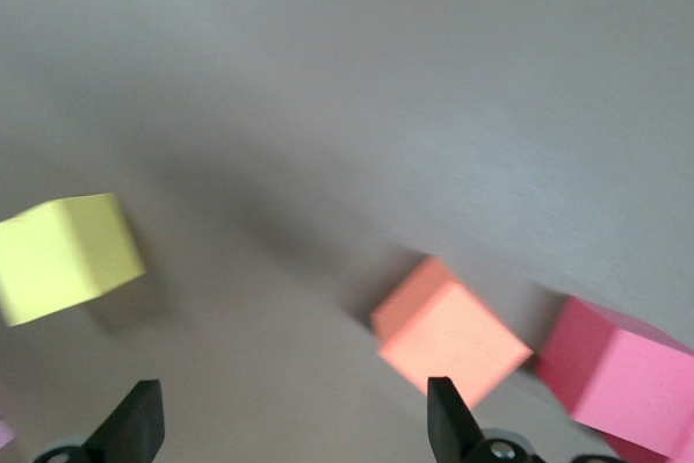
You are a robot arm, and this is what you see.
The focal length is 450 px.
Looking at a transparency of this image from the side where it reads correctly, is the pink block near (620, 375) to the left or right?
(1) right
(2) left
(1)
In photo terms, if a rope tied to the pink block near (620, 375) is pulled rightwards, does the pink block near (620, 375) move away from the centre or toward the centre?
(1) away from the centre
(2) toward the centre
(1)
